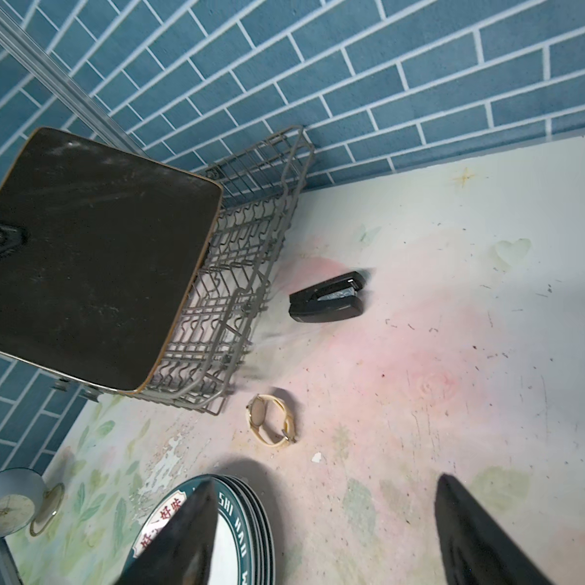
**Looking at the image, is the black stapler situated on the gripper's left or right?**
right

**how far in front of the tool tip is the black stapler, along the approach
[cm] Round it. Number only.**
31

